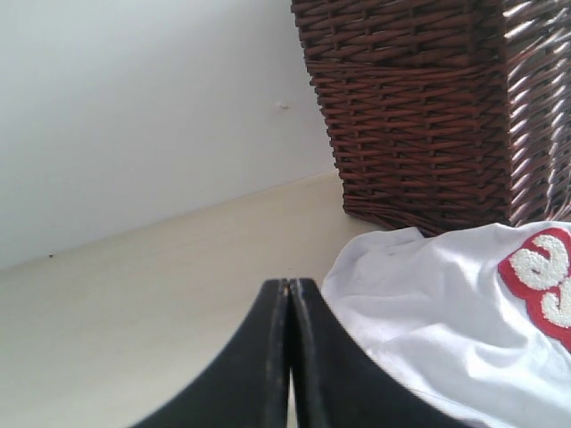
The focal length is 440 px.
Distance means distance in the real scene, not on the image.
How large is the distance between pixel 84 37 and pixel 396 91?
38.0 cm

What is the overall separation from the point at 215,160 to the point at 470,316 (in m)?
0.42

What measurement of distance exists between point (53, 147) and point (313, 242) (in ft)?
1.19

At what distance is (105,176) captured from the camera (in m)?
0.61

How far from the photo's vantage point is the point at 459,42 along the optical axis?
331 mm

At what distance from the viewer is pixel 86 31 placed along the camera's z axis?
20.97 inches

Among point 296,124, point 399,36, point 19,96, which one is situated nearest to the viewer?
point 399,36

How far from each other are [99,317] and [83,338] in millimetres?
30

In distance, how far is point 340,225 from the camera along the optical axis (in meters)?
0.56

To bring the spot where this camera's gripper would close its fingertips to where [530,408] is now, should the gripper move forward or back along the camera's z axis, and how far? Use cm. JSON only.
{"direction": "forward", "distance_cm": 15.3}

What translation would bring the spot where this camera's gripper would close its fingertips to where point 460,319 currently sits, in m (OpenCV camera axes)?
(0.129, 0.061, 0.208)

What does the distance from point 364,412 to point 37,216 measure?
2.162 feet

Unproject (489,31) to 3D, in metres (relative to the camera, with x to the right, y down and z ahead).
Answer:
(0.144, -0.115, 0.312)

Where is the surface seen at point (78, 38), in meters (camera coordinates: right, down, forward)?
(-0.247, -0.187, 0.534)

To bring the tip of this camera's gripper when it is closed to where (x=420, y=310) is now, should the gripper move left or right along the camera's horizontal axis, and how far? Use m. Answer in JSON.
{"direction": "right", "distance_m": 0.106}

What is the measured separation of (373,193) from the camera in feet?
1.69

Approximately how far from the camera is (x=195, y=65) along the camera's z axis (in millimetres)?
580

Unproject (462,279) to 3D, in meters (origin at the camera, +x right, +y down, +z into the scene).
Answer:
(0.141, 0.067, 0.350)

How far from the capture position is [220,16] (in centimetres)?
56.2

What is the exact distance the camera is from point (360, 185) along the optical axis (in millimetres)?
521

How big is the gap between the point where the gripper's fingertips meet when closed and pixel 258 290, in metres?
0.37

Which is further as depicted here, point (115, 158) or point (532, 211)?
point (115, 158)

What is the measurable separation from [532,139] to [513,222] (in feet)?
0.25

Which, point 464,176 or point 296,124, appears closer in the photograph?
point 464,176

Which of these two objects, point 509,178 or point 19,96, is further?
point 19,96

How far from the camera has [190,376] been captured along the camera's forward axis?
0.40m

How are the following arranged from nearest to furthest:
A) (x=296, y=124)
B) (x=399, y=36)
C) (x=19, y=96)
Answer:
1. (x=399, y=36)
2. (x=19, y=96)
3. (x=296, y=124)
